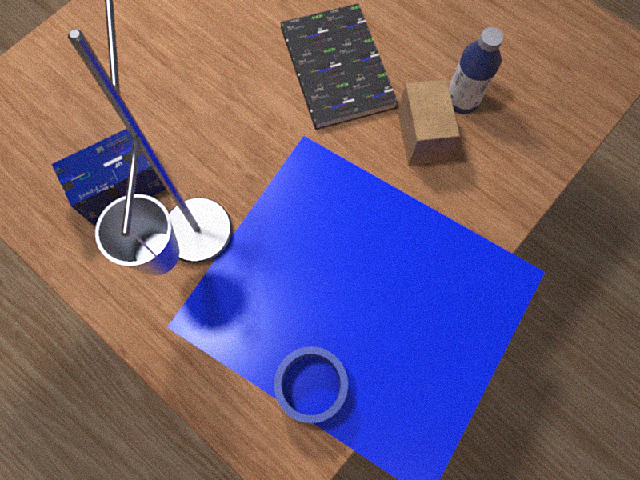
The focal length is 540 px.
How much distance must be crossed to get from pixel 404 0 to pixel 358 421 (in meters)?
0.698

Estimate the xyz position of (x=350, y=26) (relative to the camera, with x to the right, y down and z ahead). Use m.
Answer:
(0.051, -0.355, 0.890)

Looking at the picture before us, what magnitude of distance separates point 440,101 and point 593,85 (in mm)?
299

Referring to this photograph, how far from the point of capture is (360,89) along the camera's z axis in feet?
2.797

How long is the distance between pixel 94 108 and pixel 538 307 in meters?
1.430

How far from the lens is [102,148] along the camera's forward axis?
2.453ft

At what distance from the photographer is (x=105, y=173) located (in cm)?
73.6

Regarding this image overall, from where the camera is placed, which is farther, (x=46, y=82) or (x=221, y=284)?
(x=46, y=82)

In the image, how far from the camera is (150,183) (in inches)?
30.59

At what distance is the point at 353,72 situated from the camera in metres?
0.862

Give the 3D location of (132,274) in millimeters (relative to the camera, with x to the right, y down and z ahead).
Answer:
(-271, 50, 774)

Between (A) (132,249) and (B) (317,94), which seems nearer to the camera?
(A) (132,249)

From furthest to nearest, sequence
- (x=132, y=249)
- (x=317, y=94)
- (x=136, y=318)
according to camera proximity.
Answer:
(x=317, y=94) → (x=136, y=318) → (x=132, y=249)

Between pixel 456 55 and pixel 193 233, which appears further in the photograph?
pixel 456 55

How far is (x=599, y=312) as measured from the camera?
5.626 ft

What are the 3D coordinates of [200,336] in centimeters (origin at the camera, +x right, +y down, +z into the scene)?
(-16.7, 13.4, 74.8)

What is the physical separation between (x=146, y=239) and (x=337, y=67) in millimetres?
425

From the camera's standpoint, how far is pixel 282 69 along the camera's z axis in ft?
2.900

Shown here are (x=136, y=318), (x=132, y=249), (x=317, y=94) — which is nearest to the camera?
(x=132, y=249)

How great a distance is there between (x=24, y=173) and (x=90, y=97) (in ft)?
0.517

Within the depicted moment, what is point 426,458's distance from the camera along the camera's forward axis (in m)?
0.703

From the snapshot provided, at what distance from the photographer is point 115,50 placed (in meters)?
0.460

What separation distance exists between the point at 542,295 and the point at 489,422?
43.9 centimetres
